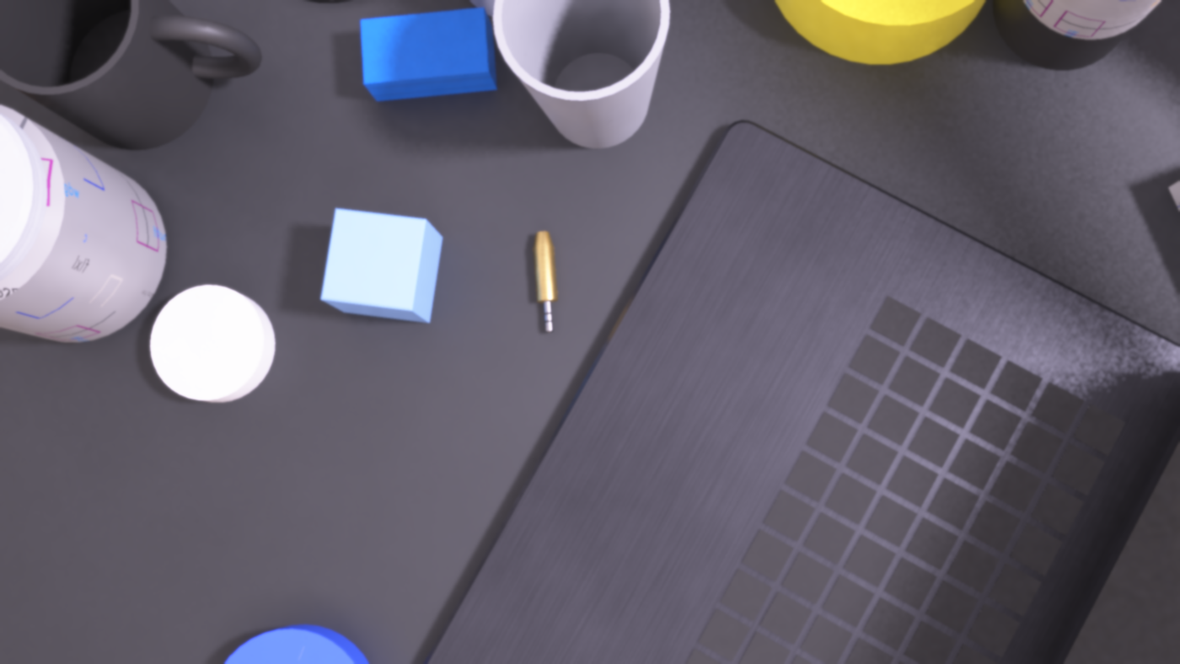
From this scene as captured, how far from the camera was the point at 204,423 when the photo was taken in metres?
0.573

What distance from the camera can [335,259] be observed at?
0.538 metres

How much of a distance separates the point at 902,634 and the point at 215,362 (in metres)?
0.317

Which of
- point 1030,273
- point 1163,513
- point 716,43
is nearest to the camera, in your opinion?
point 1163,513

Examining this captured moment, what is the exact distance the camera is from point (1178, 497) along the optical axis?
0.499 meters

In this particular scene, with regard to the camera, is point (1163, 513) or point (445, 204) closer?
point (1163, 513)

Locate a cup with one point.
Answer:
[586, 61]

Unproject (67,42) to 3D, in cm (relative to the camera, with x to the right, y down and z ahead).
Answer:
(-24.1, -13.4, 58.7)

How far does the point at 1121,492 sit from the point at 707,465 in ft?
0.565

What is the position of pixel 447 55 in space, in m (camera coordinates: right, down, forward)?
(-0.063, -0.122, 0.561)

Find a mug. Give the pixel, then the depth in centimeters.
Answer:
(136, 77), 52.9 centimeters

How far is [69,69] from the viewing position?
59.4 centimetres

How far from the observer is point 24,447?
57.8 cm

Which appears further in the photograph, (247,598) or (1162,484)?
(247,598)

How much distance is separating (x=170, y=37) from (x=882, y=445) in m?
0.341

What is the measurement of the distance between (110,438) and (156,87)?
0.159 metres

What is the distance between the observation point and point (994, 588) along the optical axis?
0.528 m

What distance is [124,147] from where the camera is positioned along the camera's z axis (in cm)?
58.7

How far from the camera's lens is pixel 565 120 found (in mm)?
523
